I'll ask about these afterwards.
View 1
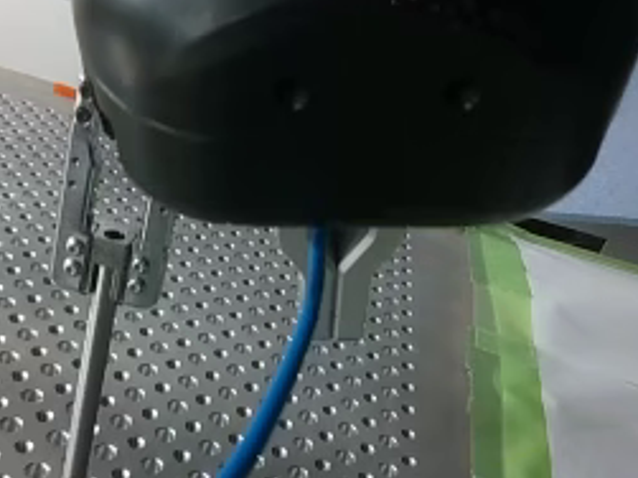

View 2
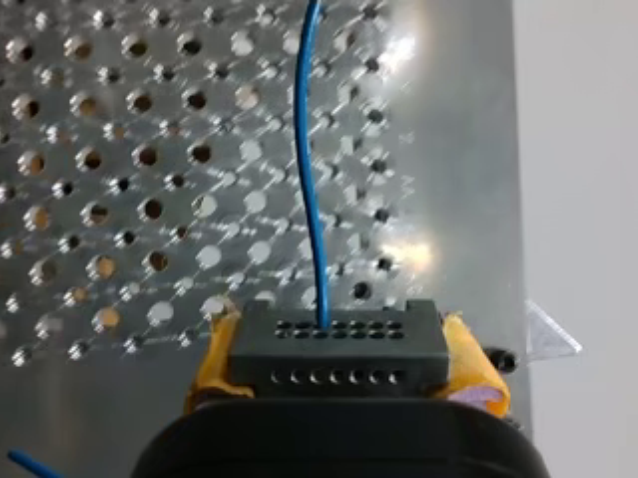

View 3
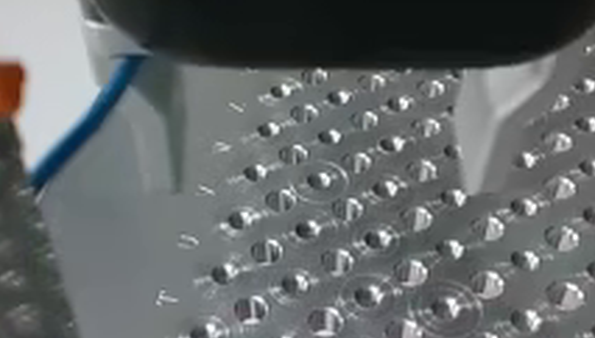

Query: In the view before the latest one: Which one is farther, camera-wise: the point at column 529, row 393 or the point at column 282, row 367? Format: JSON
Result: {"value": "point at column 529, row 393"}
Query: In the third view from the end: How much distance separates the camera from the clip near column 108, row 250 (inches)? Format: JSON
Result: {"value_in": 8.6}
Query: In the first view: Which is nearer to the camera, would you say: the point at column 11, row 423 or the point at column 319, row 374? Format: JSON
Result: {"value": "point at column 11, row 423"}
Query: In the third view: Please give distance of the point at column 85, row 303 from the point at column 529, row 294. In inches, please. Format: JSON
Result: {"value_in": 4.7}
